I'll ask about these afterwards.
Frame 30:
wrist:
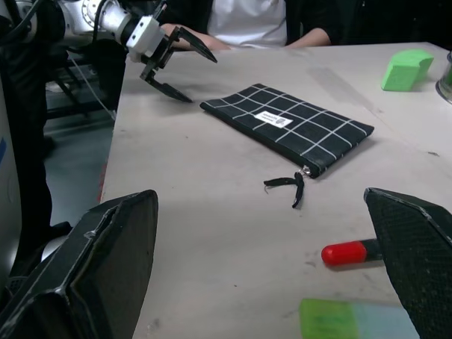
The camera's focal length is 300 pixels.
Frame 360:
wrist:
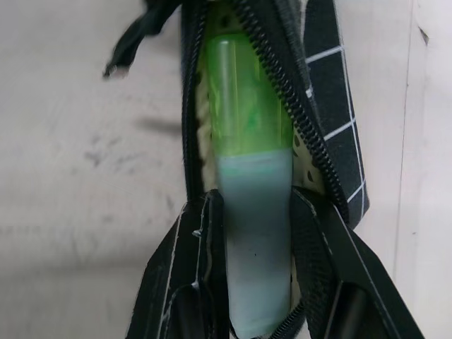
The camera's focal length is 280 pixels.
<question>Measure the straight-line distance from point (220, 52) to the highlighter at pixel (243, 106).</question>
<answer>Approx. 0.6 inches</answer>
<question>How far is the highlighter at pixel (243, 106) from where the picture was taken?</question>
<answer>Approx. 3.2 inches</answer>
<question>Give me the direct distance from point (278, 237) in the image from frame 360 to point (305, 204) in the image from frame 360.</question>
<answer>Approx. 0.8 inches</answer>
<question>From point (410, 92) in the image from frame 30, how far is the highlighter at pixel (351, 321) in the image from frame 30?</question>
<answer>Approx. 18.0 inches</answer>
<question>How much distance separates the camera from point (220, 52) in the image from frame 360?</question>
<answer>Approx. 3.0 inches</answer>
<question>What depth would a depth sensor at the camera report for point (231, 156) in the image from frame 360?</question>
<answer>Approx. 3.3 inches</answer>
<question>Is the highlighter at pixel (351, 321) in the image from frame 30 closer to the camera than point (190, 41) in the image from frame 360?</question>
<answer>Nope</answer>
